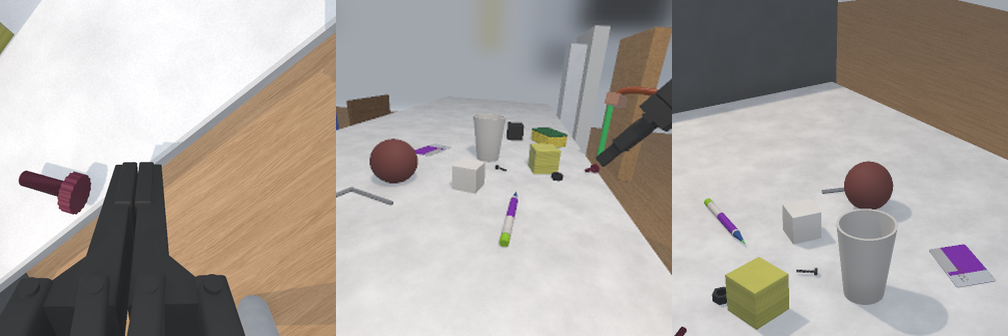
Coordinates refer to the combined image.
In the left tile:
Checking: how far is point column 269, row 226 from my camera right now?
From where the picture was taken, point column 269, row 226 is about 80.7 centimeters away.
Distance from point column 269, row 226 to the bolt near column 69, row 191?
The distance of the bolt near column 69, row 191 from point column 269, row 226 is about 78.4 centimeters.
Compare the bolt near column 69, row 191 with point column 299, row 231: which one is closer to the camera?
When the bolt near column 69, row 191 and point column 299, row 231 are compared by distance to the camera, the closer is the bolt near column 69, row 191.
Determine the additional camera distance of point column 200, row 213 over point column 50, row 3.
From the viewpoint, point column 200, row 213 is farther than point column 50, row 3 by approximately 69.8 centimeters.
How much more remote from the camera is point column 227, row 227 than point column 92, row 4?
Point column 227, row 227 sits deeper in the scene than point column 92, row 4, by 68.8 centimeters.
